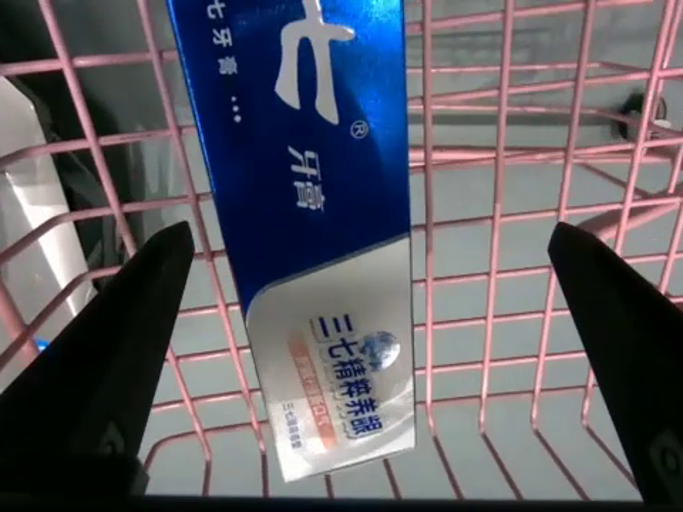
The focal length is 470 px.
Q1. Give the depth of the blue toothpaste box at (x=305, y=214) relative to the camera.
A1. 9.2 cm.

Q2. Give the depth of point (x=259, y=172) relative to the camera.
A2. 8.6 cm.

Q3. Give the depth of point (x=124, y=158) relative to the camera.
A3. 75.0 cm.

